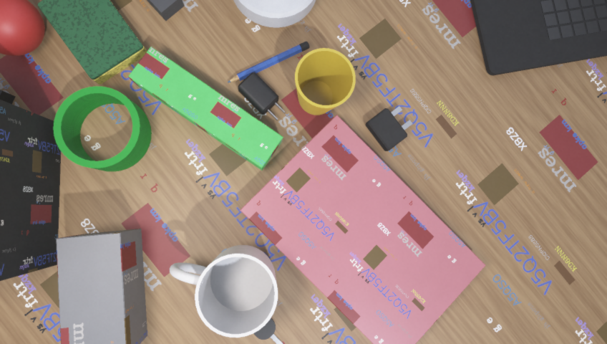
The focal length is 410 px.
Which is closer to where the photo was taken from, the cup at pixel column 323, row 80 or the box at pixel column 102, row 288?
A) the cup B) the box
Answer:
B
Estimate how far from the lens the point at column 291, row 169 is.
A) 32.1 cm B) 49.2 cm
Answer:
B
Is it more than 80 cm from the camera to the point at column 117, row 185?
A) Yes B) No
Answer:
B
